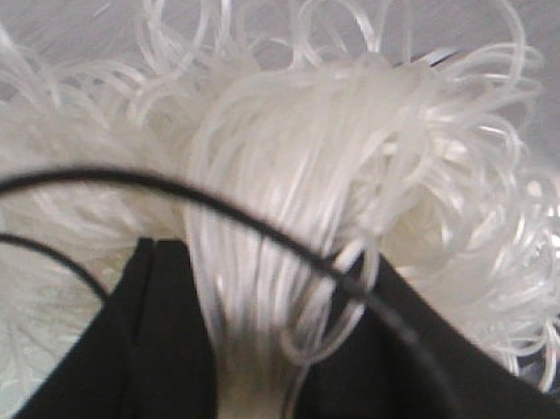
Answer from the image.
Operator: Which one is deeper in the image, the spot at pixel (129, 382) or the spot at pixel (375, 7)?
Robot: the spot at pixel (375, 7)
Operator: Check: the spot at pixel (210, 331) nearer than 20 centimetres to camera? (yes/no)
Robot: yes
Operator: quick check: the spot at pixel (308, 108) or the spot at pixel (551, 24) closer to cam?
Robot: the spot at pixel (308, 108)
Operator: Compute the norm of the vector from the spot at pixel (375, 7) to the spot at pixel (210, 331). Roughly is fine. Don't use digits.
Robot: thirty-seven centimetres
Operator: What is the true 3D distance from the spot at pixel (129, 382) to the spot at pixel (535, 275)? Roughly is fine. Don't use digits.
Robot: nine centimetres
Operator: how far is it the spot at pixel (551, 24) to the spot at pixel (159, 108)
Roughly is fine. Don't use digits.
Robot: forty-three centimetres
